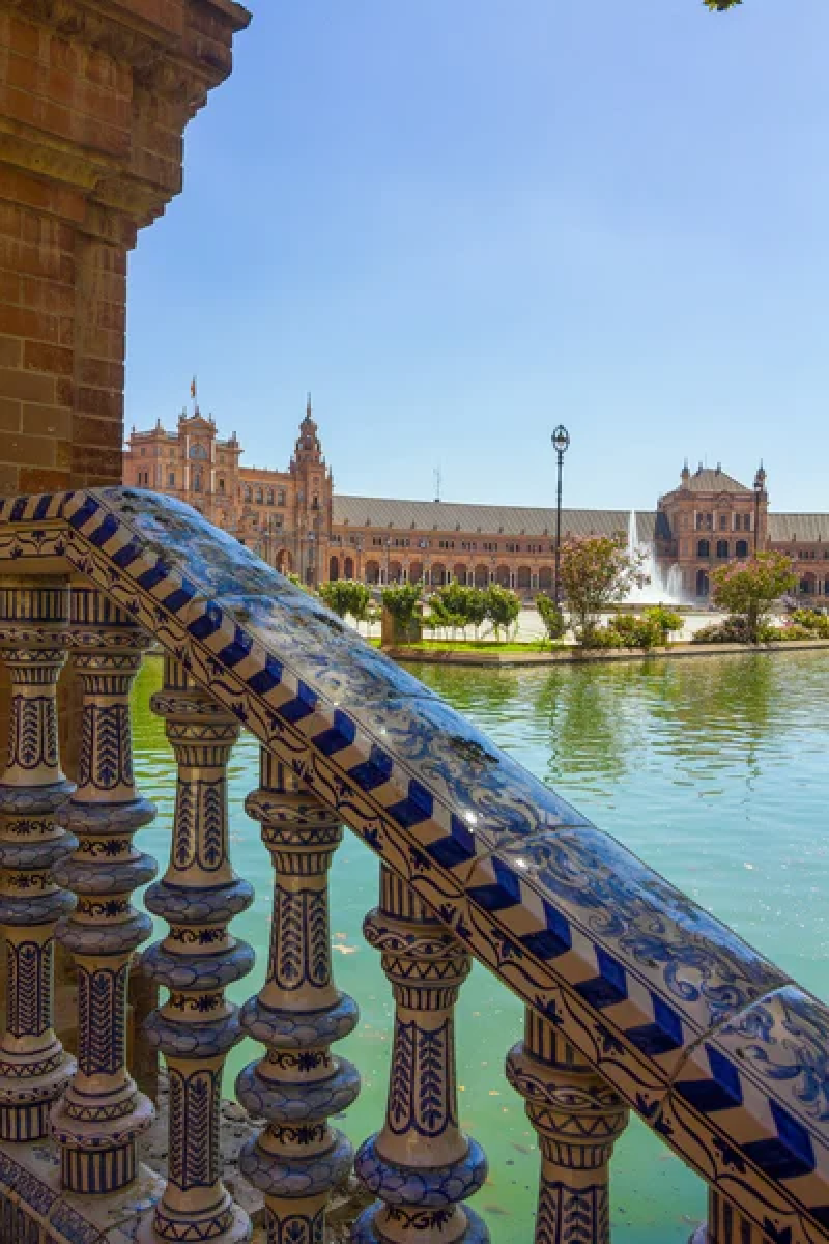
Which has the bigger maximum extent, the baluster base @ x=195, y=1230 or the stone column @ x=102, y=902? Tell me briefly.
The bigger one is the stone column.
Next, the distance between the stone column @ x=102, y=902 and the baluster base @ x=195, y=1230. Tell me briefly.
Straight line: 0.41 m.
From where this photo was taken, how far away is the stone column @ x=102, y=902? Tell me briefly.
About 1.91 m from the camera.
